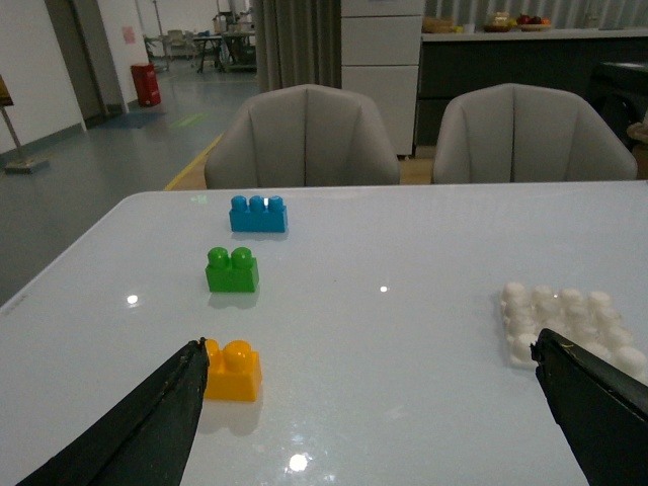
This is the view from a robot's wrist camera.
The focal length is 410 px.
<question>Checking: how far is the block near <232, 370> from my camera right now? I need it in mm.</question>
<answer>376</answer>
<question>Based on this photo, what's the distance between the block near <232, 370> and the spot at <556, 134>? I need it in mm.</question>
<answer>977</answer>
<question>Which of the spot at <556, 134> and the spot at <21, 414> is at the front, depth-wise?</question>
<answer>spot at <21, 414></answer>
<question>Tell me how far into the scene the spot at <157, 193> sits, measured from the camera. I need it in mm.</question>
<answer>908</answer>
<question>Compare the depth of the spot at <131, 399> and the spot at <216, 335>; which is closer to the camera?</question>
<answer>spot at <131, 399></answer>
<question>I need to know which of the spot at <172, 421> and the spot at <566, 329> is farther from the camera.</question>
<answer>spot at <566, 329></answer>
